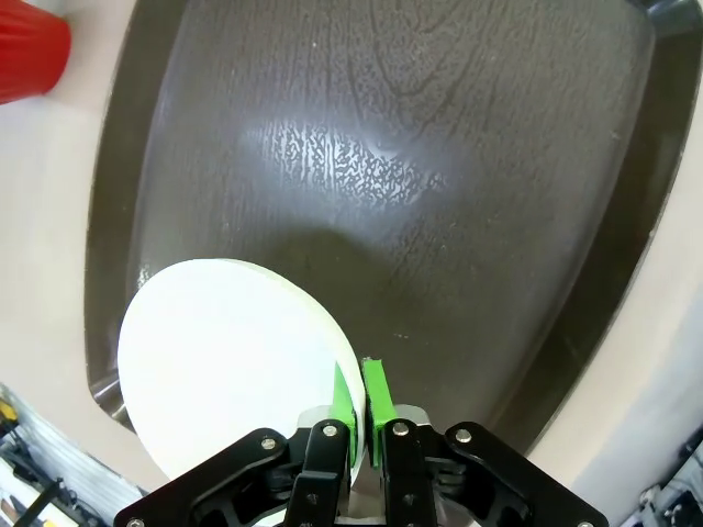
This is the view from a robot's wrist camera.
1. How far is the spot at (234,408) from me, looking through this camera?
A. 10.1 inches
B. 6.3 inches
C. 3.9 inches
B
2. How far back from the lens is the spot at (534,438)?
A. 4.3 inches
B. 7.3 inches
B
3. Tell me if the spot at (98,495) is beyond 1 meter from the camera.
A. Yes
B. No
B
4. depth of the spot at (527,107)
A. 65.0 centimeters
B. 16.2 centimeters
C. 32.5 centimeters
B
